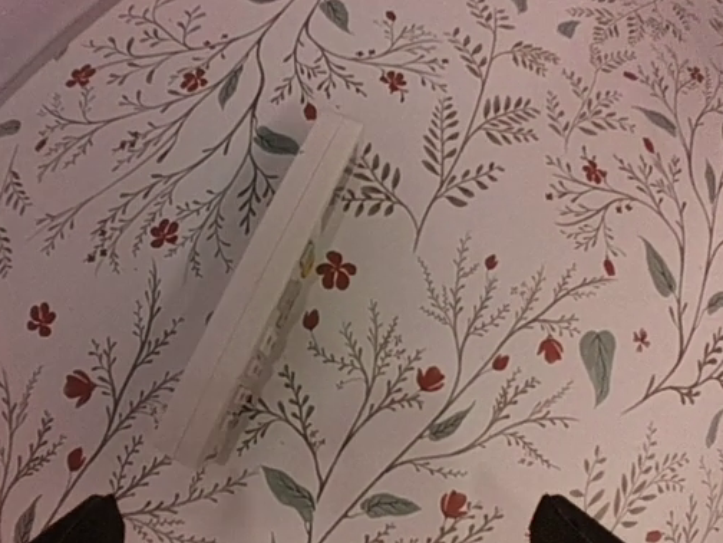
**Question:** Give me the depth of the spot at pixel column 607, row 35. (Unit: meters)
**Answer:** ~0.265 meters

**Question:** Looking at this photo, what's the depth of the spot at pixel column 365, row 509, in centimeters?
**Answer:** ~18.0 centimeters

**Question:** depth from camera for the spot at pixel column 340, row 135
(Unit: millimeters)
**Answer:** ~198 millimeters

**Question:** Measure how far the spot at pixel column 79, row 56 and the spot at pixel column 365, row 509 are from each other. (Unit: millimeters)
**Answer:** ~293 millimeters

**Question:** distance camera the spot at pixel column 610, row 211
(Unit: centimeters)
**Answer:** ~22.5 centimeters

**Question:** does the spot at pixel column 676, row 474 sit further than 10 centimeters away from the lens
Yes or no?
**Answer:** yes

